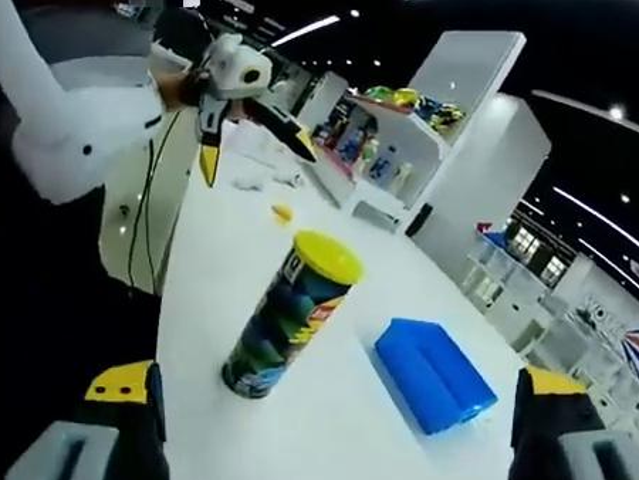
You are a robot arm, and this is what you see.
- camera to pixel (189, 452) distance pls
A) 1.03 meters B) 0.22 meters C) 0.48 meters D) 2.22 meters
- B) 0.22 meters
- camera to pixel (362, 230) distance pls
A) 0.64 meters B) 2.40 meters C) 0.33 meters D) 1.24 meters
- D) 1.24 meters
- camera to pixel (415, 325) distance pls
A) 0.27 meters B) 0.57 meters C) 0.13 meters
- B) 0.57 meters
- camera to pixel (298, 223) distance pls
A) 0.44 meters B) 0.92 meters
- B) 0.92 meters
